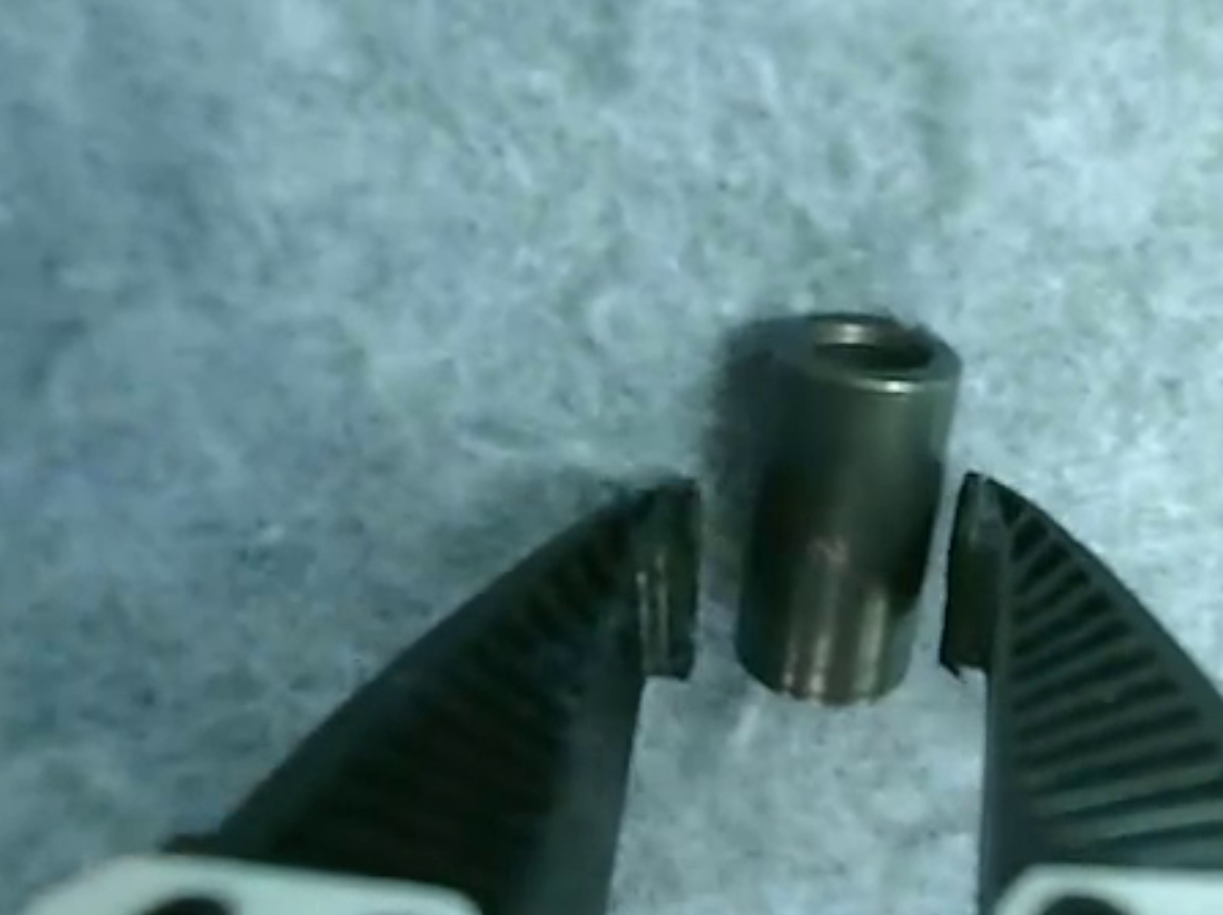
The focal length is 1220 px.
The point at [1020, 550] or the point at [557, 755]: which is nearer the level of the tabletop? the point at [1020, 550]
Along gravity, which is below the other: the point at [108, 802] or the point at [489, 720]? the point at [108, 802]
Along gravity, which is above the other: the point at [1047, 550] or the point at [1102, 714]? the point at [1102, 714]
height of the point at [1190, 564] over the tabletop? about 0 mm
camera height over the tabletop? about 115 mm
